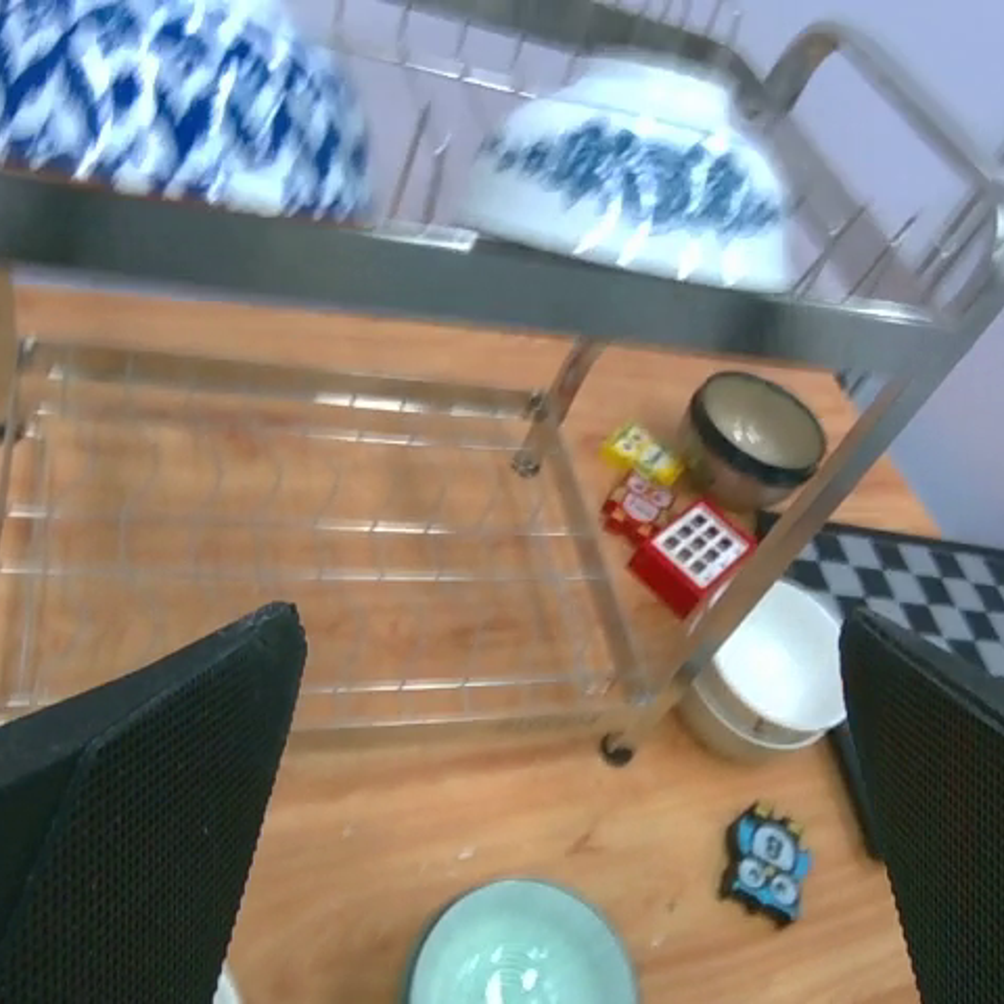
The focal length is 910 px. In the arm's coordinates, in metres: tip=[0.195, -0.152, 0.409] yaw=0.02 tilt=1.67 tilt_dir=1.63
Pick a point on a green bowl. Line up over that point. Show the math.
Green bowl: pixel (521, 946)
Where the gripper would land: below the image
Gap right in the image ~ 0.102 m
Gap up in the image ~ 0.080 m
Image right, in the arm's axes = (cos(yaw), sin(yaw)) = (cos(0.02), sin(0.02)) = (1.000, 0.020)
Image up, in the arm's axes = (-sin(yaw), cos(yaw)) = (-0.020, 1.000)
Move = gap right * image right + gap up * image up = 0.102 * (1.000, 0.020) + 0.080 * (-0.020, 1.000) = (0.100, 0.082) m
New position = tip + move = (0.195, -0.152) + (0.100, 0.082) = (0.295, -0.070) m
Distance to move = sqrt(0.100**2 + 0.082**2) = 0.129 m
Lined up already (within 0.02 m)? 0.129 >= 0.02, so no
